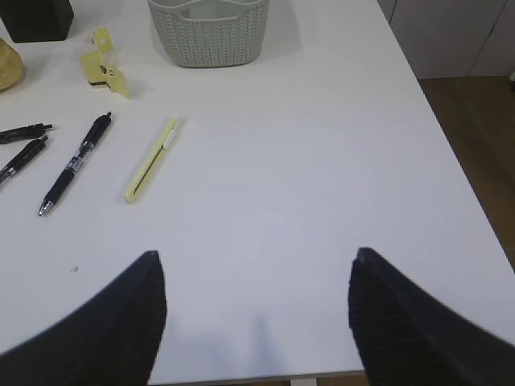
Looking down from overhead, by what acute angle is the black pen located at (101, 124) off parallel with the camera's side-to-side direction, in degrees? 78 degrees.
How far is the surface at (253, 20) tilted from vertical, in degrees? 9 degrees.
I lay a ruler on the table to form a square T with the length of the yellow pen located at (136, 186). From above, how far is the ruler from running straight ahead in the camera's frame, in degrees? 73 degrees.
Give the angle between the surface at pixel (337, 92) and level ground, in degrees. 0 degrees.
